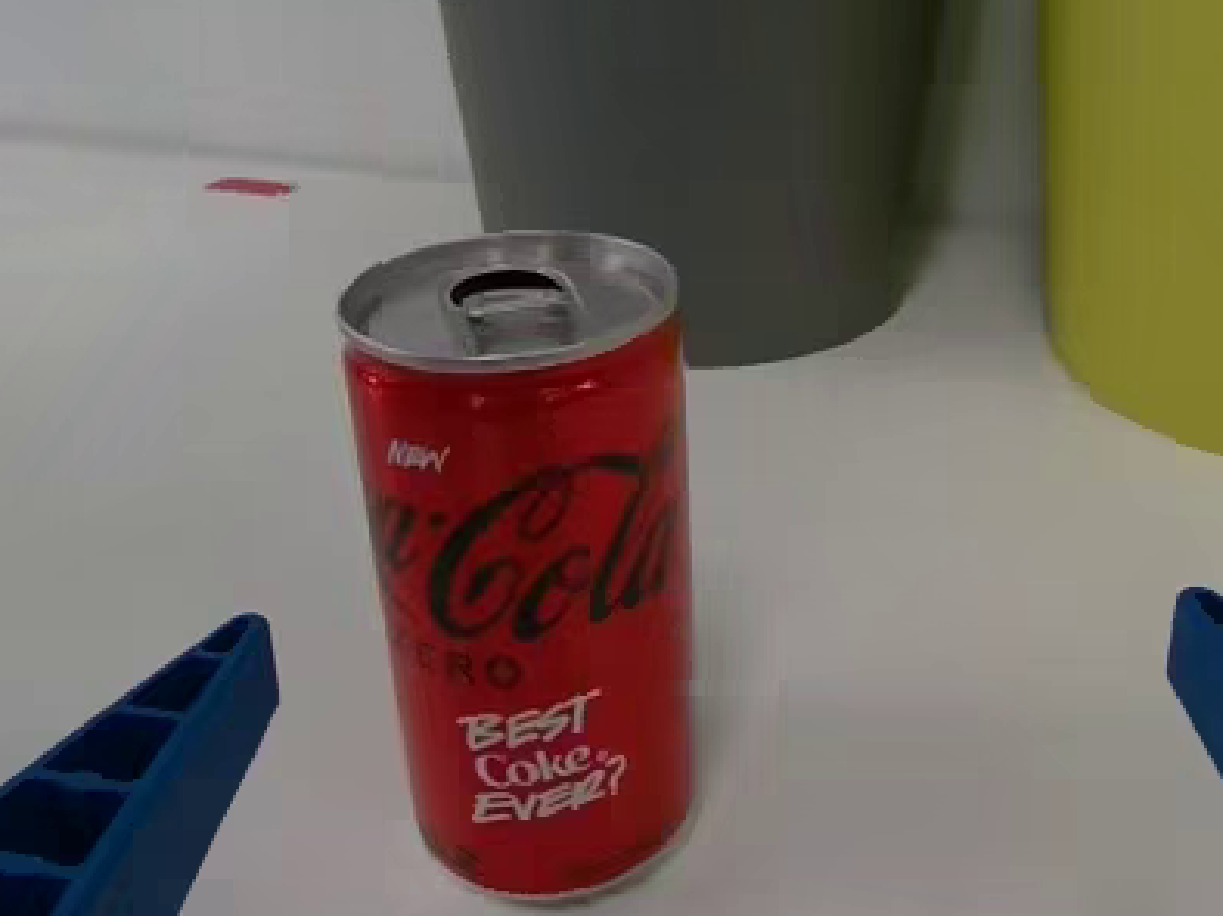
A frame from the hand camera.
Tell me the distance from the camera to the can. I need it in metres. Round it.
It's roughly 0.18 m from the lens.

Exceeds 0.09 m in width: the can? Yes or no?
No

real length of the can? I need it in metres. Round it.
My estimate is 0.11 m.

